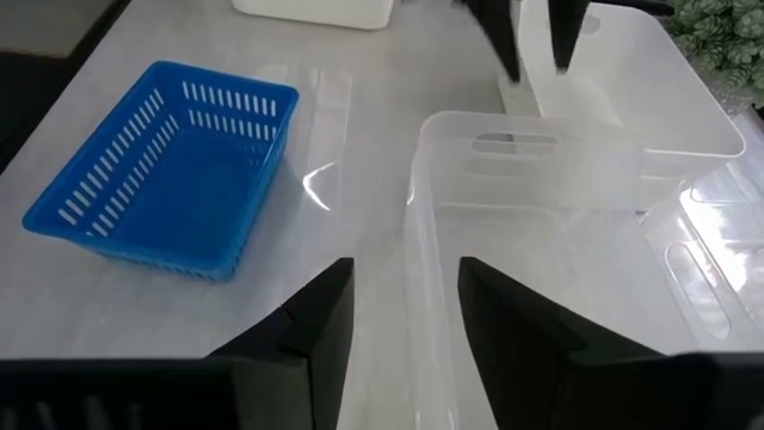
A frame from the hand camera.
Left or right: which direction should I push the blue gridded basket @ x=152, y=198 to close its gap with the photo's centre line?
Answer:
right
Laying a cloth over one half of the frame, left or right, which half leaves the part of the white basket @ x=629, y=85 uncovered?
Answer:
left
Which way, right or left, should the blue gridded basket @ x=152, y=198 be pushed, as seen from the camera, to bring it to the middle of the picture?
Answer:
right
